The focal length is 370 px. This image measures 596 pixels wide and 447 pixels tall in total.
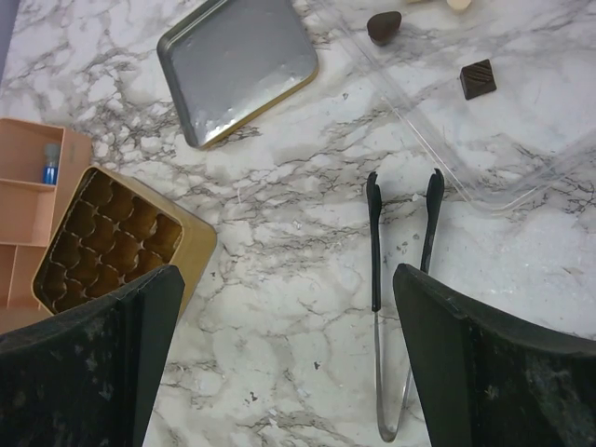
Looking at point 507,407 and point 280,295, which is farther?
point 280,295

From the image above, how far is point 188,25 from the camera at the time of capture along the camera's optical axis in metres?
0.488

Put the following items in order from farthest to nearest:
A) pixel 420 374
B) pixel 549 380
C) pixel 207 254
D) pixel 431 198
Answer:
pixel 207 254 > pixel 431 198 > pixel 420 374 > pixel 549 380

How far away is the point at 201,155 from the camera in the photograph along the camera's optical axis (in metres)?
0.449

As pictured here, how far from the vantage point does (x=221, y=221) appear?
42.4cm

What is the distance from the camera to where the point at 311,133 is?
39.6 centimetres

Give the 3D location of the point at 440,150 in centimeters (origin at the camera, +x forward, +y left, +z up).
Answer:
(34.2, -13.1, 7.1)

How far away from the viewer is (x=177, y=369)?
417 millimetres

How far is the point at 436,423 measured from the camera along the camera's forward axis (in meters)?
0.104

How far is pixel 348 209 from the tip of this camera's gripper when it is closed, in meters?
0.228

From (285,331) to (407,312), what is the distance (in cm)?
26.1

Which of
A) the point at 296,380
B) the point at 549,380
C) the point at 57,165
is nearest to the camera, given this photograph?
the point at 549,380

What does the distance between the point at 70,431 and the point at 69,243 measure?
0.446 metres

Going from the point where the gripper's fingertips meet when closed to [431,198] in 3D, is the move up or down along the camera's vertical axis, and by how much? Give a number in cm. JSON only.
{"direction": "up", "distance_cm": 4.3}

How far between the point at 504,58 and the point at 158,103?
411mm

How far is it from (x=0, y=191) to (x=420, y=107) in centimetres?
52.6

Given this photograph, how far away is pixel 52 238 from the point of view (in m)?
0.445

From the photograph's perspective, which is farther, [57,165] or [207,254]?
[57,165]

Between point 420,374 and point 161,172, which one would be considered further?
point 161,172

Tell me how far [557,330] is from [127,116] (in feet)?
1.815

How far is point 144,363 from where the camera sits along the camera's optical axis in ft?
0.378

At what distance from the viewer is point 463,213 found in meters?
0.326

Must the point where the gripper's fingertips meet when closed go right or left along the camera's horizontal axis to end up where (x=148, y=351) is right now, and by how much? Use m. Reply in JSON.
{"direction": "left", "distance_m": 0.044}

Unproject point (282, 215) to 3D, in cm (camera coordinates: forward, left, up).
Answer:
(39.4, 2.0, 1.1)

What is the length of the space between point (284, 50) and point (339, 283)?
0.274m

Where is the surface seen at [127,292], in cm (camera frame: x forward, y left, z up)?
(11.0, 5.3, -2.0)

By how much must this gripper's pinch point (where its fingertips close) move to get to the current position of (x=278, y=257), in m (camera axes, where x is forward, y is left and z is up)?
(0.240, 0.018, -0.014)
